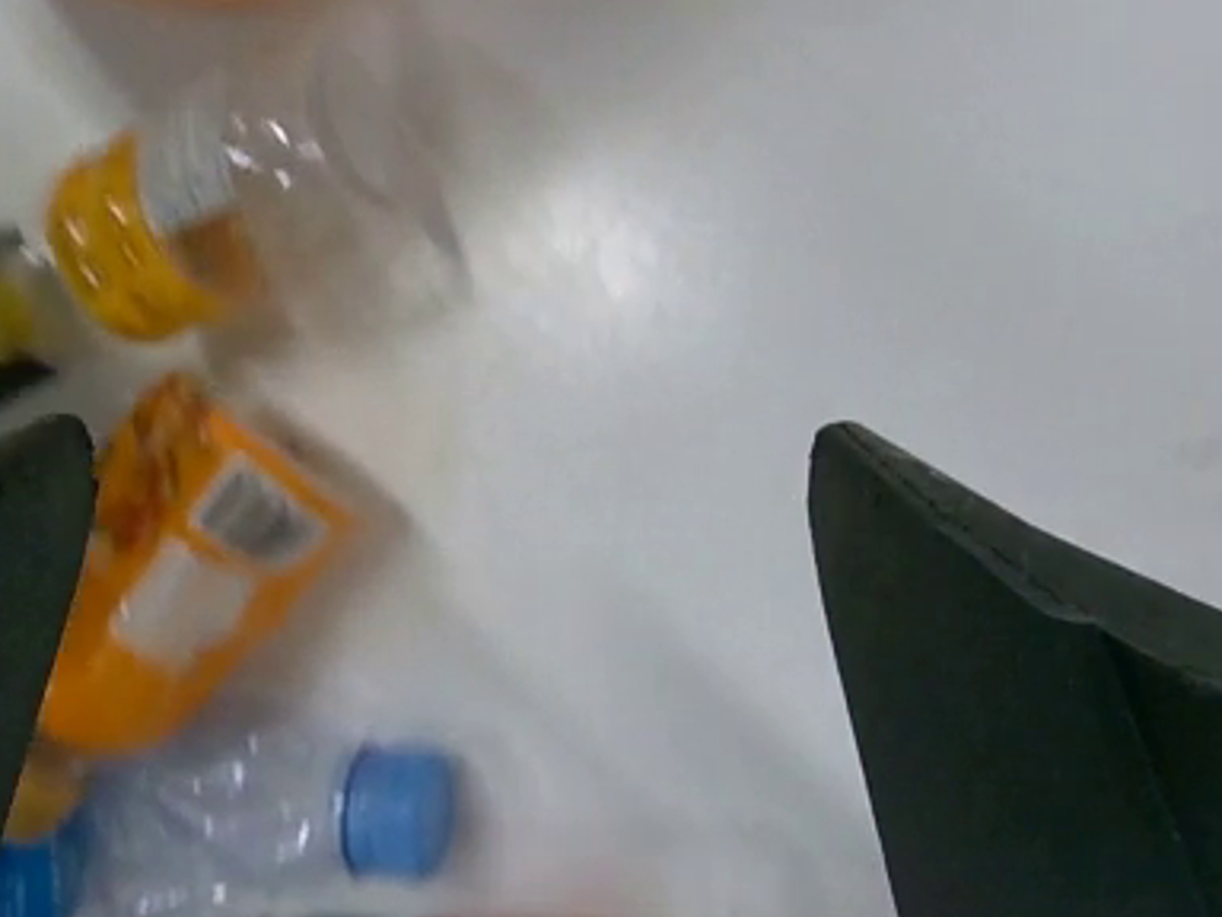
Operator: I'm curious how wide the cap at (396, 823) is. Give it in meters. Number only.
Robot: 0.029
